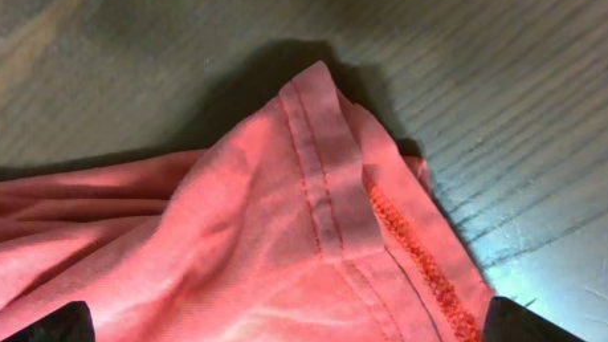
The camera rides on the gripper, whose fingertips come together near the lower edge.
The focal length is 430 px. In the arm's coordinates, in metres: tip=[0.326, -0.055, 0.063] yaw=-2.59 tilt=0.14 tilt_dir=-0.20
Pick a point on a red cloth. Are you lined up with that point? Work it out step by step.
Red cloth: at (260, 257)
Spot straight below the gripper: (297, 256)
Gap right in the picture ≈ -0.011 m
Gap up in the picture ≈ -0.003 m
Picture right, in the arm's axes = (cos(yaw), sin(yaw)) = (cos(-2.59), sin(-2.59)) = (-0.852, -0.524)
Picture up, in the arm's axes = (-sin(yaw), cos(yaw)) = (0.524, -0.852)
Move = gap right × picture right + gap up × picture up = -0.011 × (-0.852, -0.524) + (-0.003) × (0.524, -0.852) = (0.008, 0.008) m
Target = tip + move = (0.326, -0.055) + (0.008, 0.008) = (0.334, -0.047) m
Distance to move = √(0.008² + 0.008²) = 0.011 m
Lined up (within 0.02 m)? 0.011 < 0.02, so yes
